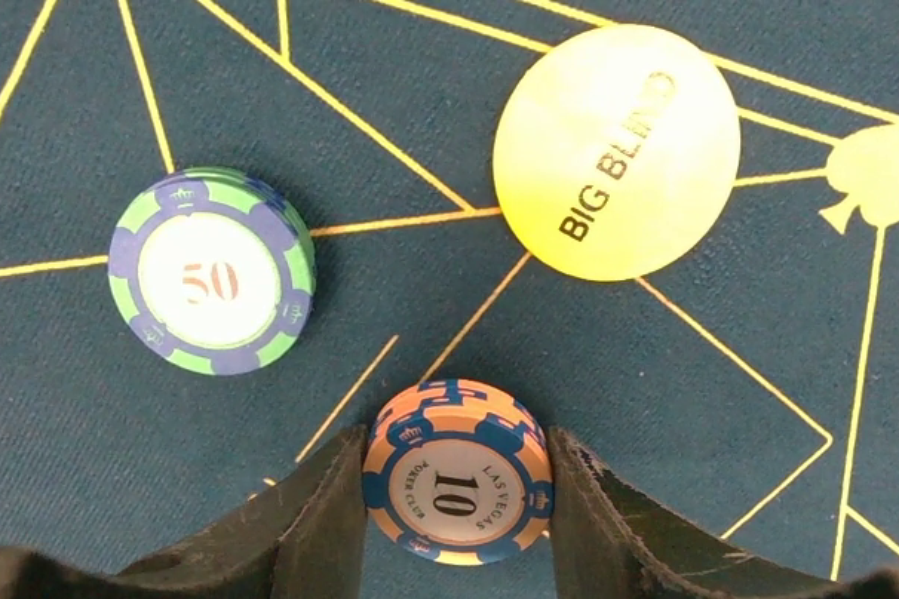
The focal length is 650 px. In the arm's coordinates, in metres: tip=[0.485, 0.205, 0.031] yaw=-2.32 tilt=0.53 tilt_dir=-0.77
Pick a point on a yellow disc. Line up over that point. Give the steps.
Yellow disc: at (616, 151)
Going straight down, the gripper lands at: (456, 478)
Gap right in the picture ≈ 0.031 m
Gap up in the picture ≈ 0.071 m
Picture right, in the arm's axes = (cos(yaw), sin(yaw)) = (cos(-2.32), sin(-2.32)) = (-0.681, -0.732)
Picture up, in the arm's axes = (-sin(yaw), cos(yaw)) = (0.732, -0.681)
Move = gap right · picture right + gap up · picture up = 0.031 · (-0.681, -0.732) + 0.071 · (0.732, -0.681) = (0.031, -0.071) m
New position = tip + move = (0.485, 0.205) + (0.031, -0.071) = (0.516, 0.134) m
Length of the move = √(0.031² + (-0.071)²) = 0.077 m
Already lined up (within 0.02 m)? 0.077 ≥ 0.02, so no
